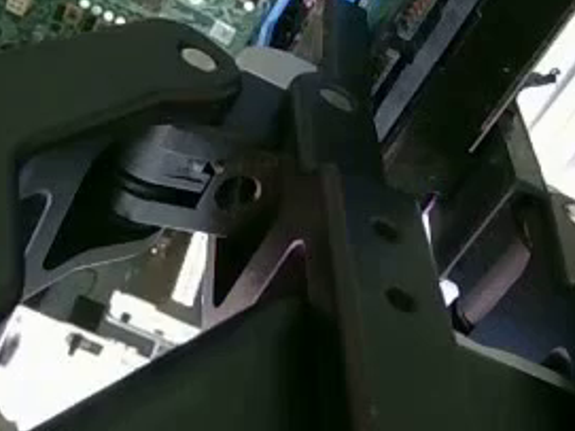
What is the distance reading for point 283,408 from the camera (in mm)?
76

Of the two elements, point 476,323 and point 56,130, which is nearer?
point 56,130

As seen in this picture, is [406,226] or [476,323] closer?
[406,226]

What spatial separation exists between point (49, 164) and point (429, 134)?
6.6 cm

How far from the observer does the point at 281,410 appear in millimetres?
75

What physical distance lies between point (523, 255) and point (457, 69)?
0.031 m

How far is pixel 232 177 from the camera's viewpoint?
0.111 metres

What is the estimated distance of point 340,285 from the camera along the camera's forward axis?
0.081m

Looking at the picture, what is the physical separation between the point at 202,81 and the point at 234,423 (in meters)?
0.047

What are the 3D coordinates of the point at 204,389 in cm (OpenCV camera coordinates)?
(-0.7, 1.5, 7.4)

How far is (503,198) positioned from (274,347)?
0.059 metres

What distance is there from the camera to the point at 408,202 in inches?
3.83

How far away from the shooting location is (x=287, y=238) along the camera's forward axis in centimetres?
9.8

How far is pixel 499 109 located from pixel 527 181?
0.013m

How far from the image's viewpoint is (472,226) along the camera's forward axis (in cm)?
13.2

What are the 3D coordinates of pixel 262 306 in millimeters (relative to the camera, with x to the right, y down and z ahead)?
(-2, 9, 86)

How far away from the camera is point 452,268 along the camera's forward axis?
0.133m

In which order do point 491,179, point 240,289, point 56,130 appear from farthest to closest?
point 491,179 > point 240,289 > point 56,130

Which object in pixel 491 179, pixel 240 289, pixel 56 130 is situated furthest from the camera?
pixel 491 179

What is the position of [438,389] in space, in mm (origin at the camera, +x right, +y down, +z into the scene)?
(13, 15, 75)

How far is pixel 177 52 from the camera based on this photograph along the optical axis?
0.355 ft

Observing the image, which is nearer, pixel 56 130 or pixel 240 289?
pixel 56 130
